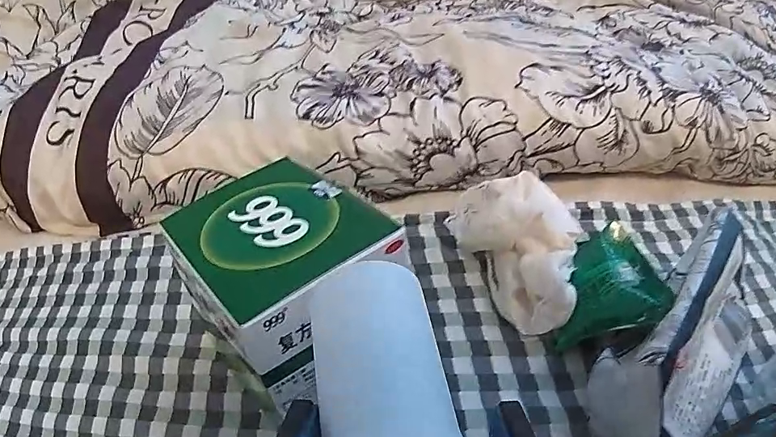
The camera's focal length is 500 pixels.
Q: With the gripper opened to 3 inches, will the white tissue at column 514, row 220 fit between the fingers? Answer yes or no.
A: yes
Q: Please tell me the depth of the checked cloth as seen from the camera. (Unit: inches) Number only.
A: 8.8
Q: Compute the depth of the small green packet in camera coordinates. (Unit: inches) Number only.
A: 9.2
